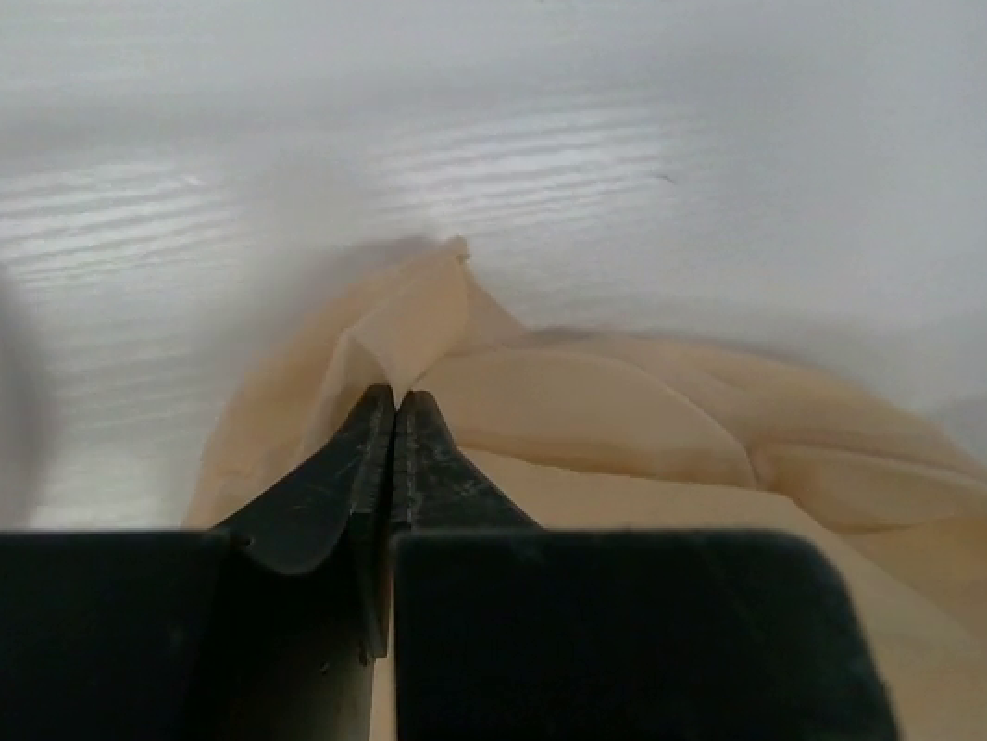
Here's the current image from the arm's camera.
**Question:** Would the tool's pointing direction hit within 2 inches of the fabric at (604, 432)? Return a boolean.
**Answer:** false

